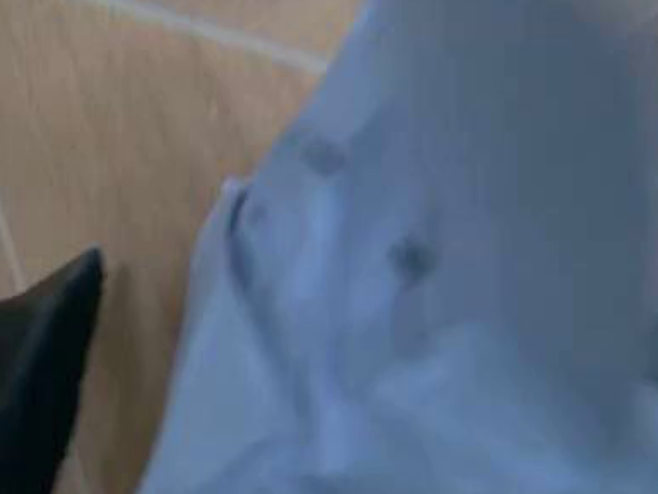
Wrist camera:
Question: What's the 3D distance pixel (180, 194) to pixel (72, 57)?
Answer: 4.9 centimetres

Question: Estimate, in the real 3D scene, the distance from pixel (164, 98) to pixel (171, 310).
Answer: 4.9 centimetres

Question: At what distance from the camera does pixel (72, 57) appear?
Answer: 16.0 centimetres

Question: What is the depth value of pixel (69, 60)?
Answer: 15.9 centimetres

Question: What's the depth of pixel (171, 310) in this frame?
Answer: 14.3 centimetres

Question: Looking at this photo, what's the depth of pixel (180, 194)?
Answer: 15.2 centimetres

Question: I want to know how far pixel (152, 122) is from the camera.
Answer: 15.7 centimetres

